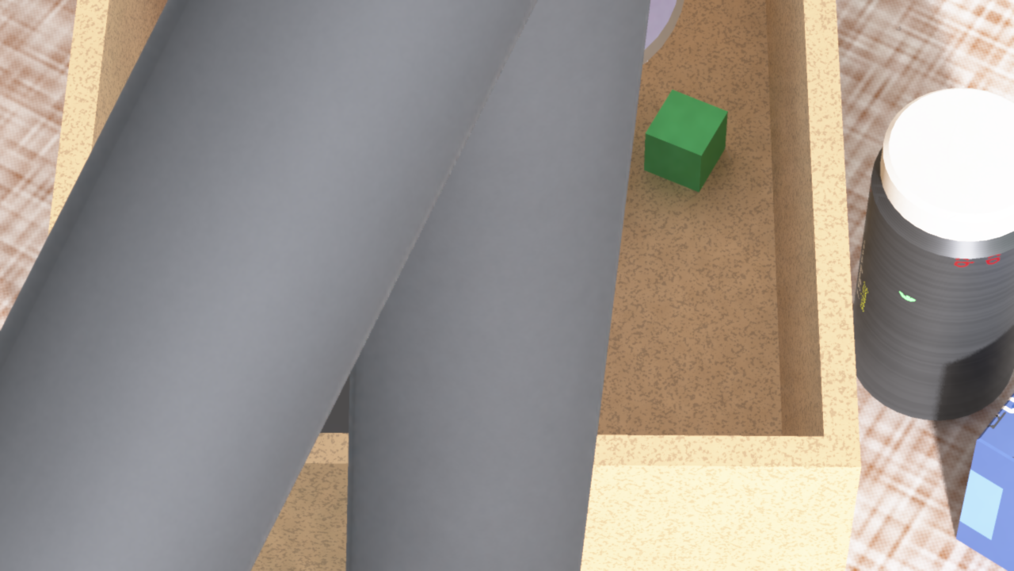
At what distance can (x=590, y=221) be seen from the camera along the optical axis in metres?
0.620

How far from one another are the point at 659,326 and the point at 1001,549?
15.9cm

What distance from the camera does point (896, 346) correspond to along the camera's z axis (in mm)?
1118

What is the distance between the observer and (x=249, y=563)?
52.8 cm

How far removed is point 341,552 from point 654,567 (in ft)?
0.335

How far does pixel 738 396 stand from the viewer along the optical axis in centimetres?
115.9

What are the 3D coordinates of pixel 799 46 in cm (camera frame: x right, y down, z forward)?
(10.2, -8.3, 106.9)

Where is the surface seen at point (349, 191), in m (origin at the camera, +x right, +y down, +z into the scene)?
(-0.026, -0.016, 0.510)

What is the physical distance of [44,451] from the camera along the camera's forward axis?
1.657 feet

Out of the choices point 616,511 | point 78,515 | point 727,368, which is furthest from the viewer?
point 727,368

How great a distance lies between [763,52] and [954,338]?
0.196 meters

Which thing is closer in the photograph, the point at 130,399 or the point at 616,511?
the point at 130,399

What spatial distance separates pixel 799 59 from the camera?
42.07 inches

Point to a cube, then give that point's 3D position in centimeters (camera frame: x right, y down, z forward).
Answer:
[685,140], at (7.0, -5.6, 119.7)

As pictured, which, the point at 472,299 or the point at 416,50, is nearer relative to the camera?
the point at 416,50

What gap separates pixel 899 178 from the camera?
1.055 metres

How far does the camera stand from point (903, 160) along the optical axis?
3.476 feet

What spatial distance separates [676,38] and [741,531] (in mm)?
328
